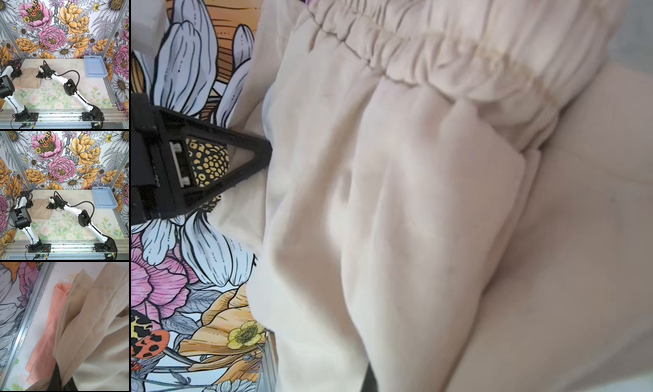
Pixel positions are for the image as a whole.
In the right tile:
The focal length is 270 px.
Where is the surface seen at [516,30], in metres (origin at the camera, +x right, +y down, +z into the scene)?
(0.030, -0.037, 0.068)

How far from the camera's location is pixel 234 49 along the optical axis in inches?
11.80

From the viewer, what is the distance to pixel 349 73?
11.1 centimetres

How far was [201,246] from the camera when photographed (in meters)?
0.367

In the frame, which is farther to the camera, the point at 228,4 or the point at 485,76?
the point at 228,4

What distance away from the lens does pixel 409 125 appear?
0.076 m

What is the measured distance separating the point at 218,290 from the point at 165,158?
0.310m

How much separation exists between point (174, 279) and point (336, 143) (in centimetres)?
40.0

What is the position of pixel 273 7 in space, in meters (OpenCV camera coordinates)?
(-0.087, -0.128, 0.203)

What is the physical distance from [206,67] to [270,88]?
5.93 inches

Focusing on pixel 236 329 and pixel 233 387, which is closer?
pixel 236 329

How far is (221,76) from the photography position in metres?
0.304

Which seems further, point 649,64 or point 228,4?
point 228,4

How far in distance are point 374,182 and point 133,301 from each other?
1.489 feet

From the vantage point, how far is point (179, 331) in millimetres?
400

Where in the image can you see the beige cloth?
(429, 205)

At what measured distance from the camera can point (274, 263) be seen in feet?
0.365

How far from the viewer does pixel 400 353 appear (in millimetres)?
73
